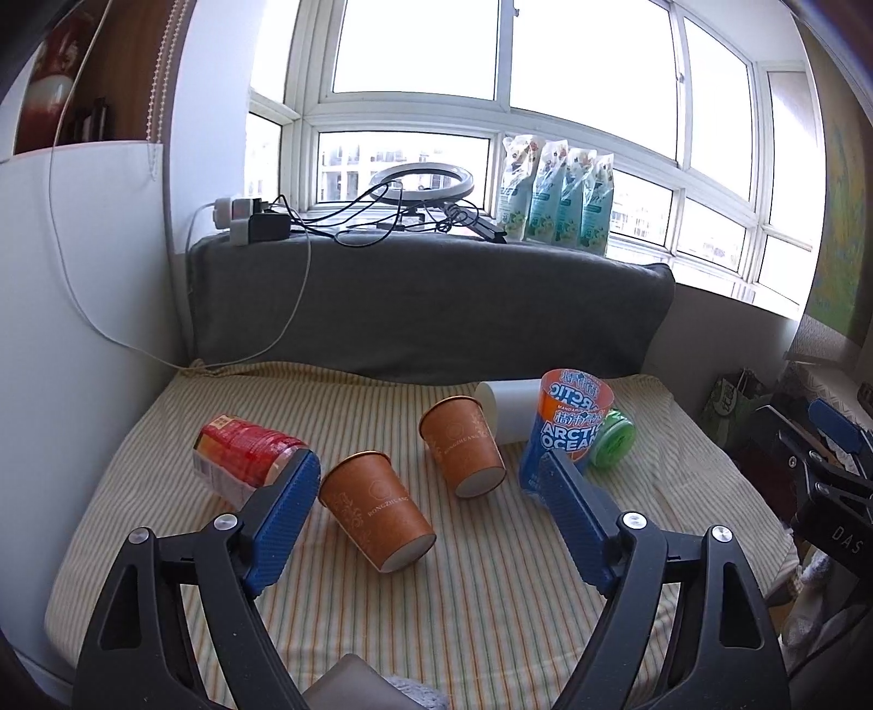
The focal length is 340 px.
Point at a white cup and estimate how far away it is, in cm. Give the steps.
Pixel: (510, 407)
Endpoints: (506, 381), (509, 444)
Size in pixels = sqrt((509 - 506)^2 + (444 - 381)^2) = 63 px
Real size: about 7.0 cm
Depth = focal length * real size / size in pixels = 340 * 7.0 / 63 = 37.8 cm
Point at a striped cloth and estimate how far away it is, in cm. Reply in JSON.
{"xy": [491, 601], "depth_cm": 21.1}
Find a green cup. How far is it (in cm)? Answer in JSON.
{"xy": [614, 439], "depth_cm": 32.3}
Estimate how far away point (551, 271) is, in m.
0.478
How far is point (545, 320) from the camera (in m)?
0.511
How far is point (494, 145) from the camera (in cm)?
103.2
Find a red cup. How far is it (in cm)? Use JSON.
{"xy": [246, 456], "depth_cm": 23.1}
